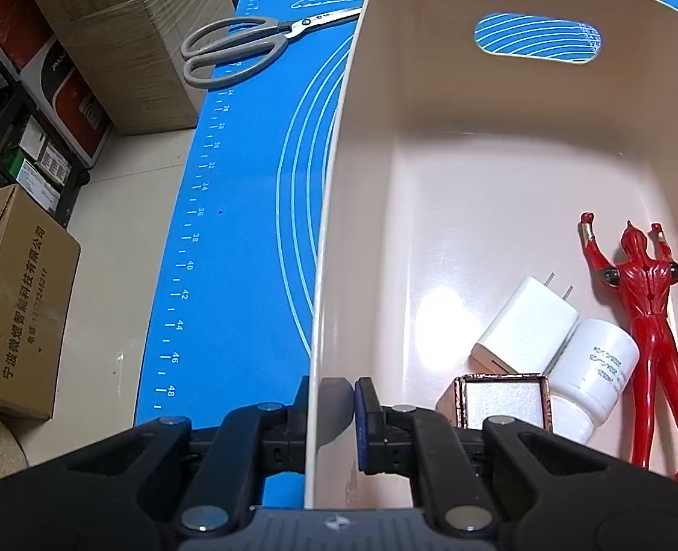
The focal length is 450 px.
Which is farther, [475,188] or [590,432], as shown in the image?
[475,188]

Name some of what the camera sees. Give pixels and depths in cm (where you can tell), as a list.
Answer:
- white charger (525, 324): 20.0 cm
- pink bin (338, 224)
- white bottle (600, 375): 16.8 cm
- small framed mirror (504, 402)

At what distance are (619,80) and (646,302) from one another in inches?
5.61

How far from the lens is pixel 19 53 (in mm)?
654

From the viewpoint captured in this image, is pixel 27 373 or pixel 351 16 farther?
pixel 27 373

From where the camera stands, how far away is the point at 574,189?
254 millimetres

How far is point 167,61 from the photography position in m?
0.790

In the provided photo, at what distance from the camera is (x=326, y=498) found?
10.9 centimetres

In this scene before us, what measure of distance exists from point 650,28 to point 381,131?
180 mm

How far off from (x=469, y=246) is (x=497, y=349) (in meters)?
0.072

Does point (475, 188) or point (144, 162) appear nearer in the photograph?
point (475, 188)

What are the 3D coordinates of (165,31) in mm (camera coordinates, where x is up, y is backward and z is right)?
(479, -740, -339)

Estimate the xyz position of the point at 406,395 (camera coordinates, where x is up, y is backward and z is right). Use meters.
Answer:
(-0.060, -0.216, 0.033)

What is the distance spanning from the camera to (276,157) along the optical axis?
29.5 cm

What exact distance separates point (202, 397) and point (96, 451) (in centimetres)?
16.7

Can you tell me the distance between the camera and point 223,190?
0.945ft

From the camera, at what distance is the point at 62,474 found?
5.9 centimetres

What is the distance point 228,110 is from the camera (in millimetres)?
324
